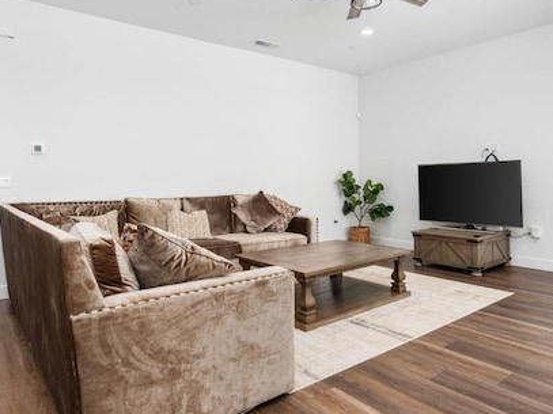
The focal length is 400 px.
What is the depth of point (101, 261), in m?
1.612
